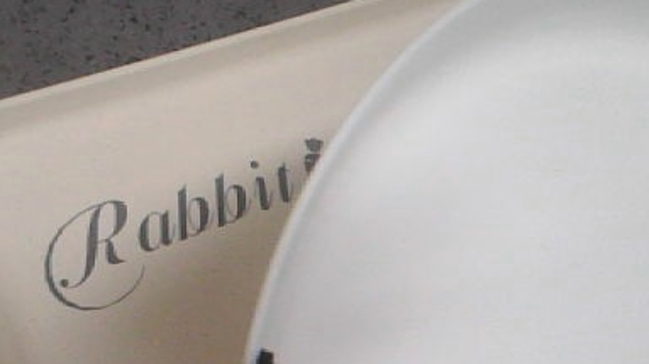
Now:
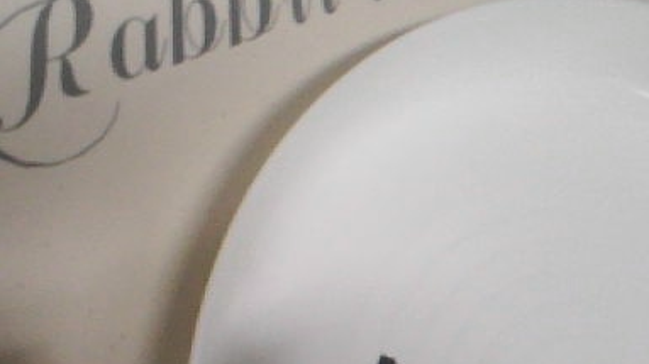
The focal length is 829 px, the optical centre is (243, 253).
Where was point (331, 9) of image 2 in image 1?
[286, 199]
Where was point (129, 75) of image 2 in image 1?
[151, 249]
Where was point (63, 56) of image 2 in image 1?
[108, 239]
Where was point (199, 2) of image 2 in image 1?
[196, 200]
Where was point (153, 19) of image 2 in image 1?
[166, 213]
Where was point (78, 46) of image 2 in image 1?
[118, 232]
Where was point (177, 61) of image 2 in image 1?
[182, 238]
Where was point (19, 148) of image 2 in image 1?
[80, 298]
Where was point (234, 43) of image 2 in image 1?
[221, 224]
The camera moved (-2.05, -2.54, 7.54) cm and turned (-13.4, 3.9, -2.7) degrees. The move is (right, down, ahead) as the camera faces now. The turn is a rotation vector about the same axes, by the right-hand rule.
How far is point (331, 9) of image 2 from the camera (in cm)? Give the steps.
In image 1: (286, 199)
Lens distortion: small
With the camera's turn undone = (286, 199) rotated by (13.4, -3.9, 2.7) degrees = (237, -1)
Parallax in x = 237 - 331 = -94 px
Pixels from centre = 237 - 243 = -6 px
Depth = (focal length * move right - pixels from centre * move ahead) / parallax = (829 * (-2.05) - (-6) * 7.54) / (-94) = (-1699.45 - (-45.24)) / (-94) = -1654.21 / (-94) = 17.6 cm
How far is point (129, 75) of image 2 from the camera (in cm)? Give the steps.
In image 1: (151, 249)
Lens distortion: small
With the camera's turn undone = (151, 249) rotated by (13.4, -3.9, 2.7) degrees = (94, 44)
Parallax in x = 94 - 129 = -35 px
Pixels from centre = 94 - 243 = -149 px
Depth = (focal length * move right - pixels from centre * move ahead) / parallax = (829 * (-2.05) - (-149) * 7.54) / (-35) = (-1699.45 - (-1123.46)) / (-35) = -575.99 / (-35) = 16.5 cm
